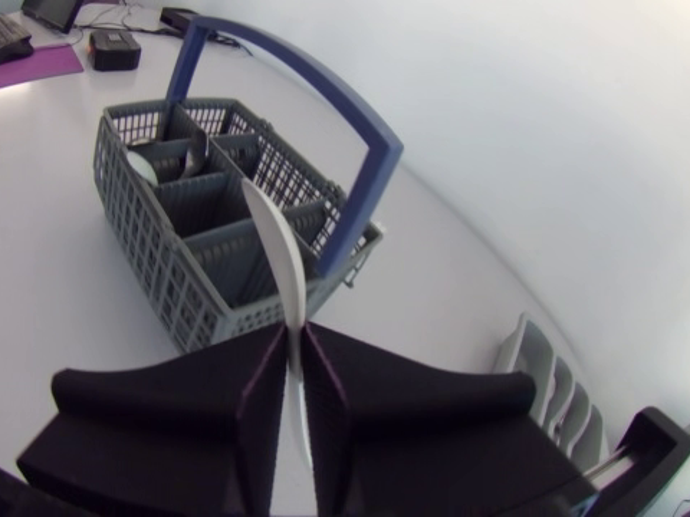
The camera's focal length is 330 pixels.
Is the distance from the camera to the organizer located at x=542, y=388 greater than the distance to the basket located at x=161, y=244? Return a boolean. true
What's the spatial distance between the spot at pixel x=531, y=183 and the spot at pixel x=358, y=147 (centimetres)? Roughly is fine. I get 38 centimetres.
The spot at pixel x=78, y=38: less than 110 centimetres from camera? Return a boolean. true
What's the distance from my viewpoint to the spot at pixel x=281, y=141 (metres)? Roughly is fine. Roughly 0.28 metres.
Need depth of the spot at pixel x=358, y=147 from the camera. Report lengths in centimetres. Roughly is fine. 68 centimetres or so.
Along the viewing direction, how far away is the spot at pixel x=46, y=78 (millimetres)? The camera is 342 millimetres from the spot at pixel x=46, y=78.
